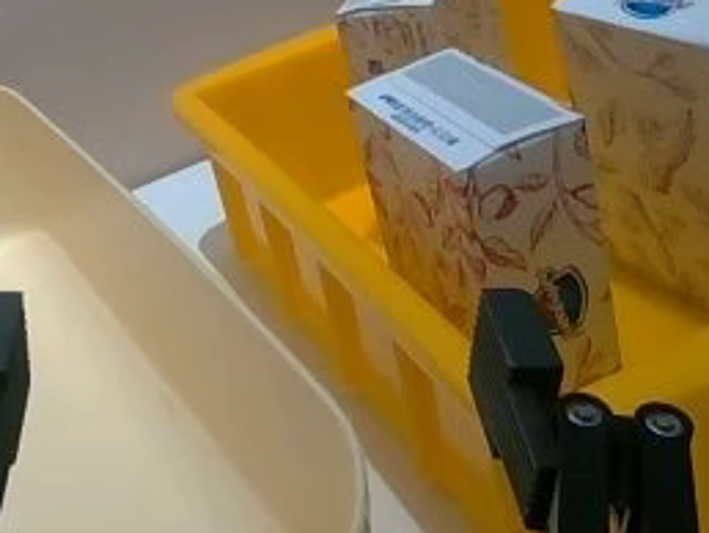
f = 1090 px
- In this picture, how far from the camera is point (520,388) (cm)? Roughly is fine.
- Approximately 18 centimetres.
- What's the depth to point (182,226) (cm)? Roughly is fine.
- Approximately 47 centimetres.
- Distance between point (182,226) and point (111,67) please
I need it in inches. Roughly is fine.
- Approximately 3 inches.
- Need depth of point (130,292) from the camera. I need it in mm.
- Approximately 357 millimetres.
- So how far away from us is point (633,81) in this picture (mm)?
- Approximately 313 millimetres.
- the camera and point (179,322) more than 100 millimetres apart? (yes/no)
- Yes.
